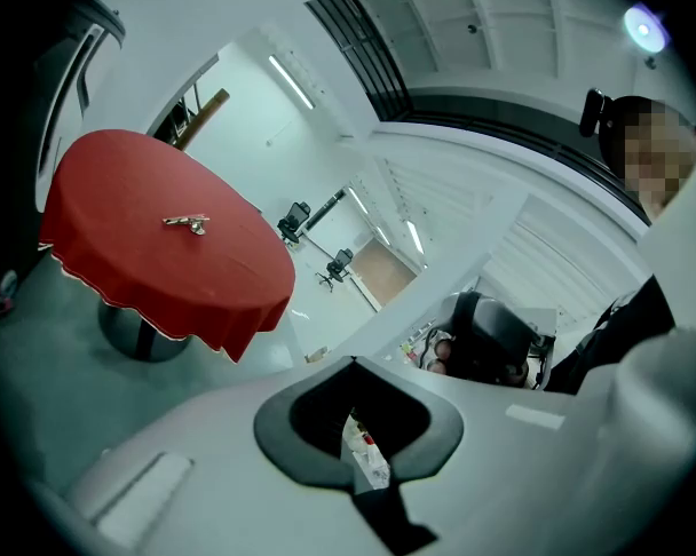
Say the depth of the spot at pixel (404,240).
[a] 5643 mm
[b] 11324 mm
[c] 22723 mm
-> a
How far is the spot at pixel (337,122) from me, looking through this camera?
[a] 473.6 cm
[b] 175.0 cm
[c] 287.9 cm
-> c
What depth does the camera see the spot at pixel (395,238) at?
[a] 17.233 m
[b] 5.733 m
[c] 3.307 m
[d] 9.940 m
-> b
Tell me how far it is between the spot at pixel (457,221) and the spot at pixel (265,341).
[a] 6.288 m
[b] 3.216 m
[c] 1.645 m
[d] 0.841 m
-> b
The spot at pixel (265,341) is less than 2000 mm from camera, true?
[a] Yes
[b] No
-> a
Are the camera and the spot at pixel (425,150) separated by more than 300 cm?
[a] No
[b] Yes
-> a
